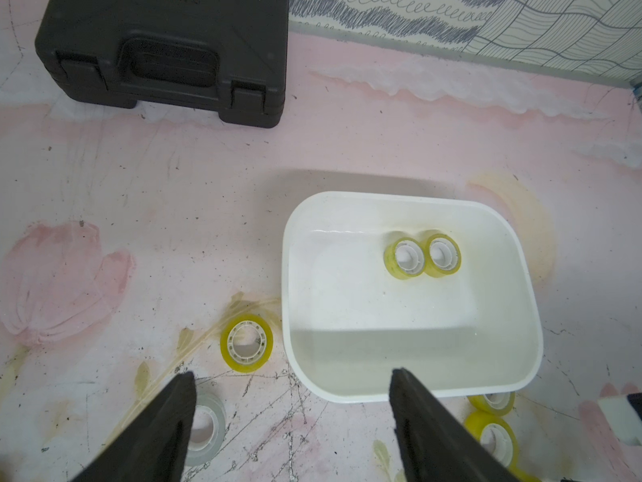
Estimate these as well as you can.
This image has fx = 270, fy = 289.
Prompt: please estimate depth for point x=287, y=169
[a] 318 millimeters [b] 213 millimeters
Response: [a]

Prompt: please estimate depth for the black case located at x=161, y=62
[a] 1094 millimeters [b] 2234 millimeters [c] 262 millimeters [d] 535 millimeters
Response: [c]

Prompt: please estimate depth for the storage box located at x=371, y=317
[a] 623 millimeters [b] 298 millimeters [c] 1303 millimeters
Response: [b]

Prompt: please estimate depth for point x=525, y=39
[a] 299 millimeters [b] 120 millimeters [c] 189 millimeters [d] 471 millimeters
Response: [d]

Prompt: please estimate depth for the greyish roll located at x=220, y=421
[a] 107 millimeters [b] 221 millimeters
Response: [b]

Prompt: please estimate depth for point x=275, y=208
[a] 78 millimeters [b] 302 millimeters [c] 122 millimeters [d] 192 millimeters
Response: [b]

